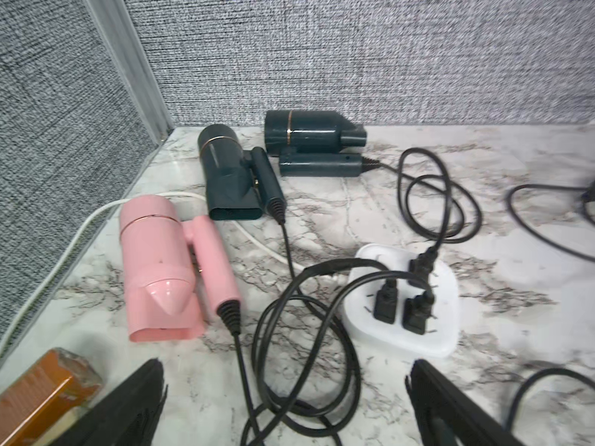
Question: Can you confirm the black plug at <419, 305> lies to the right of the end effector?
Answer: yep

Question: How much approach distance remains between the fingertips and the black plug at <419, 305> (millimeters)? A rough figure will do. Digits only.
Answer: 88

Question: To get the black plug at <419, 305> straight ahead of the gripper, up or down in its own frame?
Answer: down

